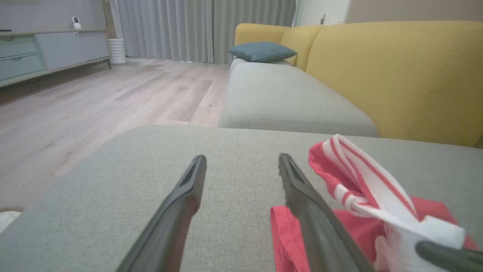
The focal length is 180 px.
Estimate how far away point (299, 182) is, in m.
0.084
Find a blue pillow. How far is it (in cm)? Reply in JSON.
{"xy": [262, 51], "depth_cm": 156.7}
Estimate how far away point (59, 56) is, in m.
1.747
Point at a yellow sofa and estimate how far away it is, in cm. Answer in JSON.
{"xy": [396, 71], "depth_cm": 62.0}
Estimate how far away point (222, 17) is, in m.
3.178
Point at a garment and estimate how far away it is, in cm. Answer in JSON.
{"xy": [362, 185], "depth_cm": 12.5}
